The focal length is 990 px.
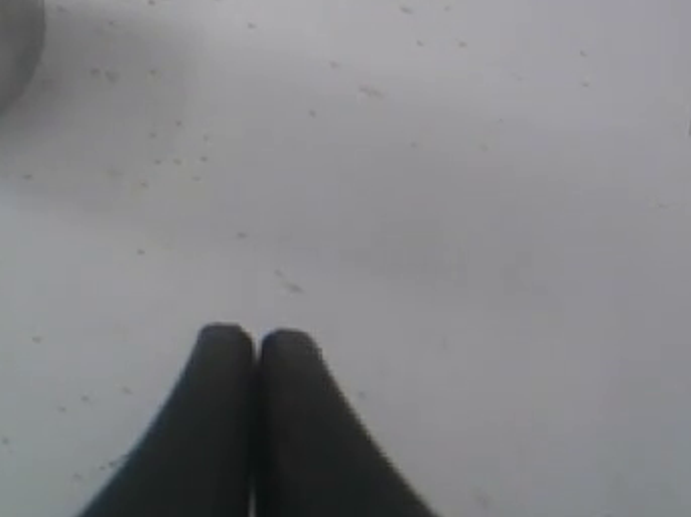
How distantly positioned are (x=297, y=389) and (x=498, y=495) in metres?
0.218

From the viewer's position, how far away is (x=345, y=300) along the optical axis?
322 mm

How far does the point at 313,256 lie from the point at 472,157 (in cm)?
6.8

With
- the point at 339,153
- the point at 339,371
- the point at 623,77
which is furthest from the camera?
the point at 623,77

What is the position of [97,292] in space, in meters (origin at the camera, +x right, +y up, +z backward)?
(-0.078, -0.011, -0.311)

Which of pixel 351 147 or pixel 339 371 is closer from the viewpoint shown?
pixel 339 371

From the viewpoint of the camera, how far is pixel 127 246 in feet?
1.041

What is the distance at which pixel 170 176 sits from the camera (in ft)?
1.075

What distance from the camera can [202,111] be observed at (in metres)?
0.338

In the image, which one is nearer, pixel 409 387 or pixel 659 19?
pixel 409 387

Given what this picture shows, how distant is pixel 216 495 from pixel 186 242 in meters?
0.240

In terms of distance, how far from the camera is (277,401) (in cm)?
10.3

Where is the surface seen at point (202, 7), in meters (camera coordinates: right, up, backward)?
(-0.052, 0.091, -0.352)

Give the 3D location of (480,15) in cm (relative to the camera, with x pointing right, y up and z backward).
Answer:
(5.0, 9.1, -36.8)

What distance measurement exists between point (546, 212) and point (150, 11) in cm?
15.7

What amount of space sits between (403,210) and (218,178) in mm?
63

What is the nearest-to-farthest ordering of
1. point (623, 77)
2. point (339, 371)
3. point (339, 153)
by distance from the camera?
point (339, 371)
point (339, 153)
point (623, 77)

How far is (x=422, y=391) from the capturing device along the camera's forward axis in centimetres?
31.6

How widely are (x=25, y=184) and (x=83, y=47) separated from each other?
0.056m

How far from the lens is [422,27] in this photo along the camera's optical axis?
1.191ft

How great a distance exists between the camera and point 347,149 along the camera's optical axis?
0.341 metres

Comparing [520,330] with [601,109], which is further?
[601,109]

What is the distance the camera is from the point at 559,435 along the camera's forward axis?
0.319 meters
